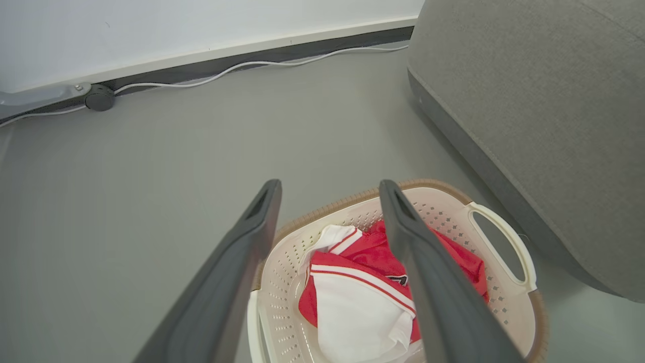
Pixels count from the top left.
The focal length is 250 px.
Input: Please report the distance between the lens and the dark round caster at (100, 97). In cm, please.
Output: 53.1
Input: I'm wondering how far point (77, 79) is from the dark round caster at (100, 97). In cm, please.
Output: 6.0
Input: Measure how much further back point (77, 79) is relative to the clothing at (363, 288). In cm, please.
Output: 18.4
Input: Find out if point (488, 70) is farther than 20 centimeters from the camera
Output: Yes.
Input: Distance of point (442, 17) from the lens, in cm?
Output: 39.3
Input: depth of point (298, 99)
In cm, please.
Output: 59.2
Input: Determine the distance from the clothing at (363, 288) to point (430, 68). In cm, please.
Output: 39.3
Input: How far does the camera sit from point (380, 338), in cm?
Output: 30.4
